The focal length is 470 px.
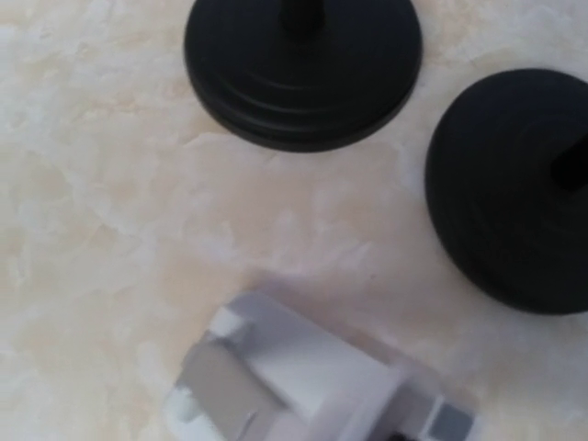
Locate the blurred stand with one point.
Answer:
[294,377]

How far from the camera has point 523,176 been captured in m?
0.18

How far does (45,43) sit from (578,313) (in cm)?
29.1

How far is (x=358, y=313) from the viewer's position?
0.610ft

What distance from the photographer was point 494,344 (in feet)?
0.59

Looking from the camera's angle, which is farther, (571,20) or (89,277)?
(571,20)

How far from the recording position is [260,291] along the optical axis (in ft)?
0.62

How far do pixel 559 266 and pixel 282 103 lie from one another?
13.3 cm

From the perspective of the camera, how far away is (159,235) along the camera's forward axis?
19.7 cm

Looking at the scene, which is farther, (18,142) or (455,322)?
(18,142)

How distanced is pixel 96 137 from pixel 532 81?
203 millimetres

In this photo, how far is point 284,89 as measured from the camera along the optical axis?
0.20 meters

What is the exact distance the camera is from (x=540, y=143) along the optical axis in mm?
182

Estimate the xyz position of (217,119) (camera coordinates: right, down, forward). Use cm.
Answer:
(-3.2, -4.5, 20.6)

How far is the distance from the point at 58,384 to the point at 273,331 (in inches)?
3.89

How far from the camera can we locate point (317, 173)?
0.20m

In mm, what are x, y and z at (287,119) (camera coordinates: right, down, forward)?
(-1, -42, 194)
